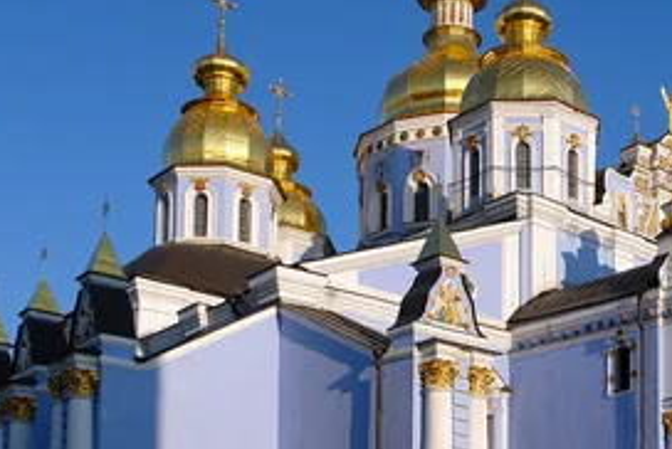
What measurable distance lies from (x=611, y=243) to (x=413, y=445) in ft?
43.1

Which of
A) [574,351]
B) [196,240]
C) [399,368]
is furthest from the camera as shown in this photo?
[196,240]

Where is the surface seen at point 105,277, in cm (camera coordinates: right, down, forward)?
(-470, 109, 3016)

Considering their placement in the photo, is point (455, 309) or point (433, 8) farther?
point (433, 8)

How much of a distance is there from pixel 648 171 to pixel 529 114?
21.5ft

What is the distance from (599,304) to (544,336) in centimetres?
182

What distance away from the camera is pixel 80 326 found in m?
29.8

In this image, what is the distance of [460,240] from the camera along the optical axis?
1343 inches

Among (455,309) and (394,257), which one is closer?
(455,309)

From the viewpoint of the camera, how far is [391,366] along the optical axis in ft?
87.8

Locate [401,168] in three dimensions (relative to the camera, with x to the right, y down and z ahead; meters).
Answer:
(1.86, -1.58, 41.35)

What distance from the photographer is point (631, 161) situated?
4202 centimetres

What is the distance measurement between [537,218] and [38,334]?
11983 millimetres

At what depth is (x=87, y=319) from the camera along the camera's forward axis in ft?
96.9

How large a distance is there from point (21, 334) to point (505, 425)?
11.4 metres

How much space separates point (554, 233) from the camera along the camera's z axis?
116ft

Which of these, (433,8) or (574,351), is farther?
(433,8)

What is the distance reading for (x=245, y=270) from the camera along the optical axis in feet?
128

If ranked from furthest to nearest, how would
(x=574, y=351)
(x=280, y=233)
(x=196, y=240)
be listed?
(x=280, y=233) → (x=196, y=240) → (x=574, y=351)

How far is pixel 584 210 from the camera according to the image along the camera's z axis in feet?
121

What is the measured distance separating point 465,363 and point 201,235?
15.2 m

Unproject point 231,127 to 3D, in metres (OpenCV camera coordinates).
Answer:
(-2.89, -2.69, 40.87)

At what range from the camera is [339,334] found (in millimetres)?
28437
